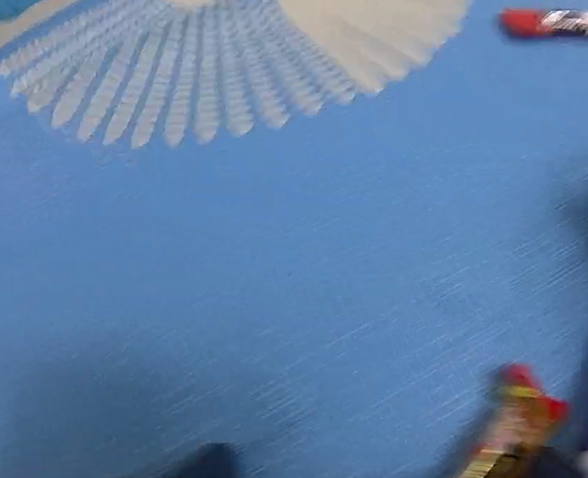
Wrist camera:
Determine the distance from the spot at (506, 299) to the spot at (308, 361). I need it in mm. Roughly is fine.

Around 71 millimetres.

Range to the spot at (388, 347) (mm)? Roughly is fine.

Around 163 millimetres.

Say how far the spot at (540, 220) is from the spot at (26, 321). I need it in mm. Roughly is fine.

Around 203 millimetres.

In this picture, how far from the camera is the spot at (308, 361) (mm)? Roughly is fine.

Around 165 millimetres.

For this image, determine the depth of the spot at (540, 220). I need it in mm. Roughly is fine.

Around 180 millimetres.

